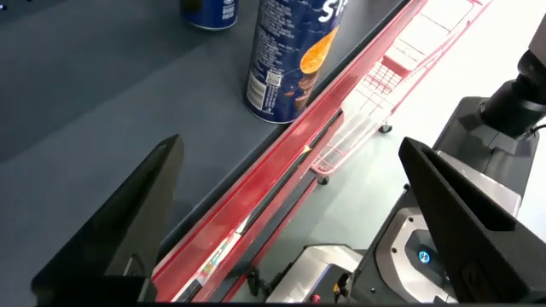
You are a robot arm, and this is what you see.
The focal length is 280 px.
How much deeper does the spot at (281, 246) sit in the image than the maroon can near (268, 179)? I don't see a maroon can.
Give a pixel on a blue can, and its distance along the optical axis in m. (290, 59), 0.217 m
